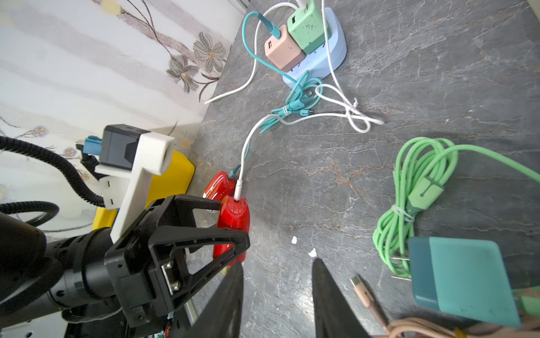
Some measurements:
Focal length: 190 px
Suppose the pink charger near column 283, row 52 and the teal charger near column 458, row 271 were shifted, keeping their distances from the camera, so it looked straight through both. Which would be in front, the pink charger near column 283, row 52 or the teal charger near column 458, row 271? -> the teal charger
If the two objects were actually the same size, which would look bigger in the image, the teal charger near column 458, row 271 or the pink charger near column 283, row 52? -> the teal charger
If the teal charger near column 458, row 271 were pushed directly away from the centre of the photo, which way would it move in the image, left or right? -> right
Suppose the teal charger near column 458, row 271 stays put and the pink charger near column 283, row 52 is blown away from it. Would the pink charger near column 283, row 52 drift to the right in the photo? -> no
